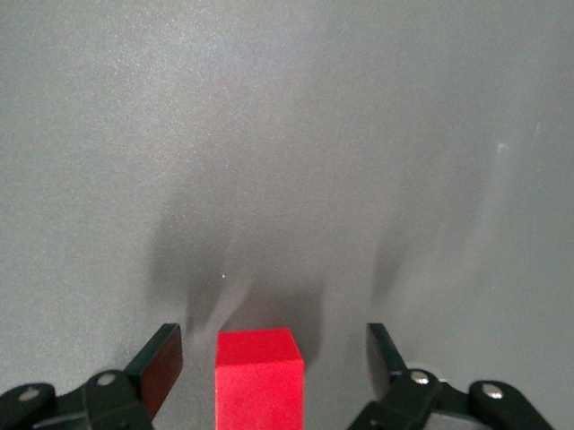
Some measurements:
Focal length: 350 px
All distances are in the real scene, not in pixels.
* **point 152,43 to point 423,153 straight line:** 0.140 metres.
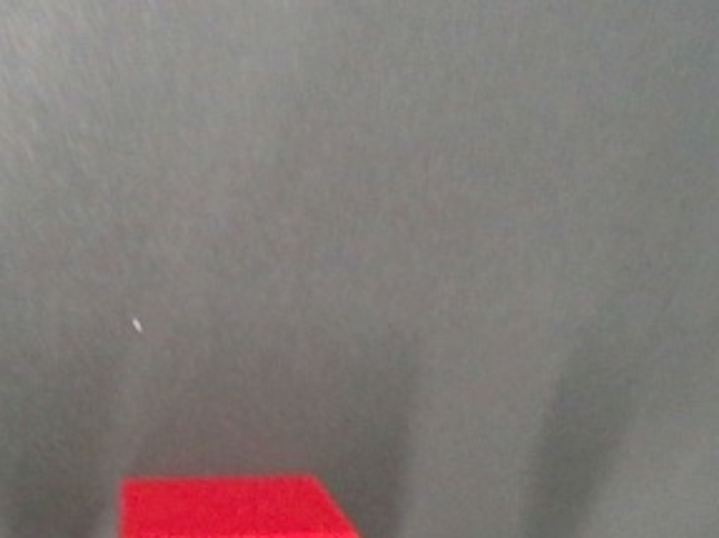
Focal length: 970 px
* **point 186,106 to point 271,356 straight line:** 0.046 metres.
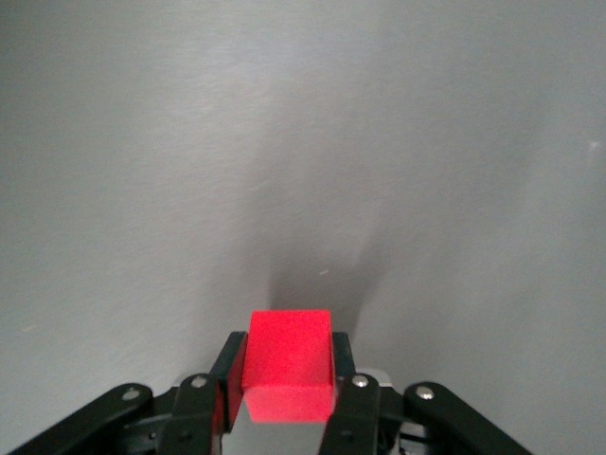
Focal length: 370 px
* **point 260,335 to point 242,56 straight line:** 0.134 metres.
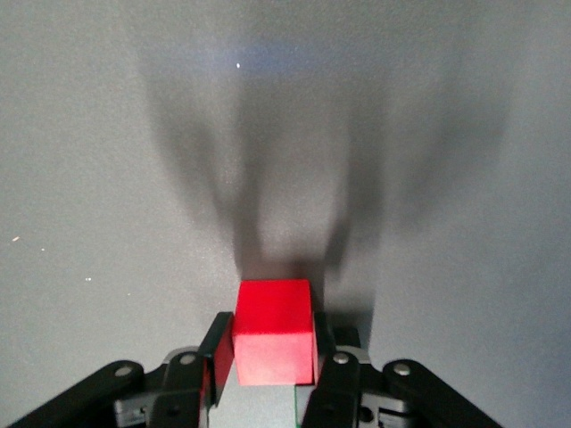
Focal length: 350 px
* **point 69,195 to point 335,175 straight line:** 0.117 metres.
